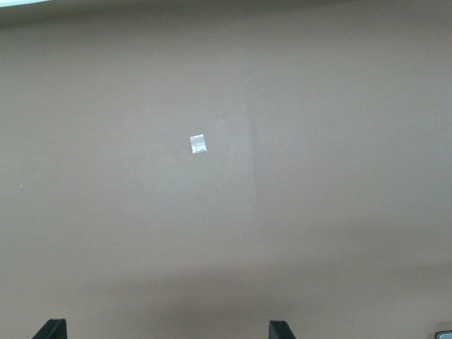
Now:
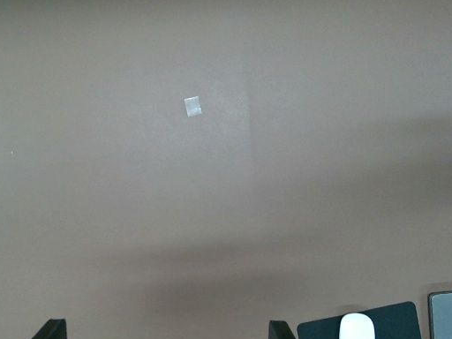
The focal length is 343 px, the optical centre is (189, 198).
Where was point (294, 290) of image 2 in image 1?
[298, 326]
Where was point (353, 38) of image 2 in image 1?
[351, 81]
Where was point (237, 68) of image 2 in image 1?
[241, 108]
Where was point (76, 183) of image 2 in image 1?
[82, 216]
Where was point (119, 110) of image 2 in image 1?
[127, 147]
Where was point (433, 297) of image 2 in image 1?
[440, 336]
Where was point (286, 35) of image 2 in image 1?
[287, 78]
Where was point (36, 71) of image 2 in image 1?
[48, 108]
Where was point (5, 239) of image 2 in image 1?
[10, 272]
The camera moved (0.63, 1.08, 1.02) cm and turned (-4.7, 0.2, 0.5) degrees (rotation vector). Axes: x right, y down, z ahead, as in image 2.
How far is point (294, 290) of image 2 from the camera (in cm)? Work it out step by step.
Same point in image 1: (298, 326)
Lens distortion: small
Without the rotation = (298, 326) rotated by (4.7, -0.2, -0.5) degrees = (295, 294)
Disparity in y = 294 - 290 = 4 px, too small to triangulate
Depth by eye ≈ 60.0 cm
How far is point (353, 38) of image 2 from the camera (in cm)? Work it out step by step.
Same point in image 1: (351, 81)
Lens distortion: small
Without the rotation = (351, 81) rotated by (4.7, -0.2, -0.5) degrees = (354, 47)
Disparity in y = 47 - 38 = 9 px, too small to triangulate
Depth by eye ≈ 54.1 cm
